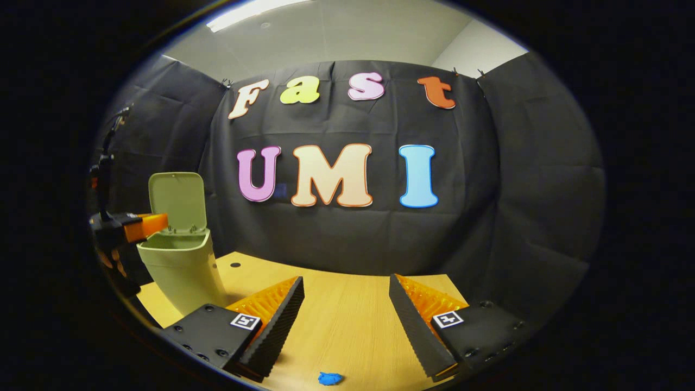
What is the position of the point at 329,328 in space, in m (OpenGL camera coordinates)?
(-0.036, -0.362, -0.390)

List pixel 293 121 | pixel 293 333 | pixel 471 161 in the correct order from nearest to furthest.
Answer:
pixel 293 333 → pixel 471 161 → pixel 293 121

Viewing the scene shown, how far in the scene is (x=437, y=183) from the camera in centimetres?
65.2

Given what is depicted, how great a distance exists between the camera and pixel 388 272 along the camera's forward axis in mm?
721

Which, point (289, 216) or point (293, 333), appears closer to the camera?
point (293, 333)

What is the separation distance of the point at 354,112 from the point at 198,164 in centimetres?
108.8

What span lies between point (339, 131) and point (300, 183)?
313 mm

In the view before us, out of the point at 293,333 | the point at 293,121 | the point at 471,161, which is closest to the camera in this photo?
the point at 293,333

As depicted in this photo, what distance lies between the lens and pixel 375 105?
0.688 metres

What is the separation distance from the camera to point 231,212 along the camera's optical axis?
2.715ft

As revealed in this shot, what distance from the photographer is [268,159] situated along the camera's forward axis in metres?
0.753

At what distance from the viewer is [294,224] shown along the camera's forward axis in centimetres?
76.6

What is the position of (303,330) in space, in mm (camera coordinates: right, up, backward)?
(-106, -362, -373)

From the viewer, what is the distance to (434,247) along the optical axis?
67.3 centimetres

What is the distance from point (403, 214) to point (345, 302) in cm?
43.2

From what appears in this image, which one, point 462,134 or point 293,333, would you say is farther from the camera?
point 462,134

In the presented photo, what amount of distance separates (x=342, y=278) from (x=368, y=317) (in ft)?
0.857

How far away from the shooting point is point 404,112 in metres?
0.666

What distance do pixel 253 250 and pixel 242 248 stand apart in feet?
0.256

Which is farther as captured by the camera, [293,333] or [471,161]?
[471,161]

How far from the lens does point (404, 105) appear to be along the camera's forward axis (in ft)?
2.184

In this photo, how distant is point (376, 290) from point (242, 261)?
2.098 feet

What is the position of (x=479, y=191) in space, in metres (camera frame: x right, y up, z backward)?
(0.611, 0.104, -0.622)
